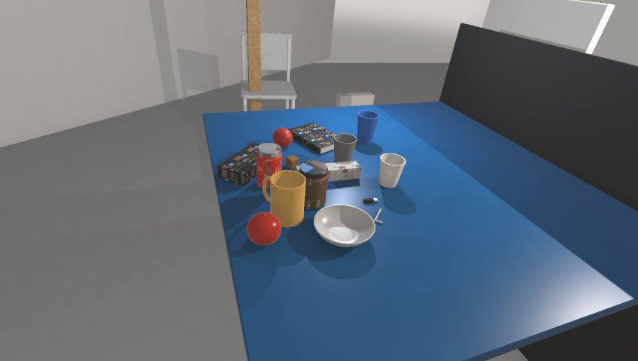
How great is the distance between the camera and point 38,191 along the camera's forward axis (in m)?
2.158

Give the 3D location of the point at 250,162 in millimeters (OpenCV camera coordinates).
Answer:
(-199, -52, 999)

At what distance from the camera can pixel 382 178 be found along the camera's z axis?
1.012 meters

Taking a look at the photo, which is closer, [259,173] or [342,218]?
[342,218]

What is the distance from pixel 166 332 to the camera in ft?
4.688

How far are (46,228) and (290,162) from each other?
65.88 inches

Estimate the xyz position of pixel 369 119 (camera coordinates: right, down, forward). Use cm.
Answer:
(17.6, -21.3, 119.6)

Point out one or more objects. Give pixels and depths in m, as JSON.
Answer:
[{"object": "bowl", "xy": [344, 225], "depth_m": 0.849}, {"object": "cup", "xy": [344, 149], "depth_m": 1.072}, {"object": "jar", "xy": [268, 162], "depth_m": 0.906}, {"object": "box", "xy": [240, 166], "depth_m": 0.976}]

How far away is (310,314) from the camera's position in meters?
0.629

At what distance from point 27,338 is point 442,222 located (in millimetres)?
1639

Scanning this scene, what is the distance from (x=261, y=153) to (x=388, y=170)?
364mm

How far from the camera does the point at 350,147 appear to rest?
1070 millimetres

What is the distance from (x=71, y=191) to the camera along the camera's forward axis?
2185mm

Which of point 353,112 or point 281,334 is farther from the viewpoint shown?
point 353,112

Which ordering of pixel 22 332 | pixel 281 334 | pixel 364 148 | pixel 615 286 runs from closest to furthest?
pixel 281 334, pixel 615 286, pixel 364 148, pixel 22 332

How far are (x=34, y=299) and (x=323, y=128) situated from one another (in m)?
1.481

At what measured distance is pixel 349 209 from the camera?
0.868 m

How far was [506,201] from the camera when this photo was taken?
1.007 meters
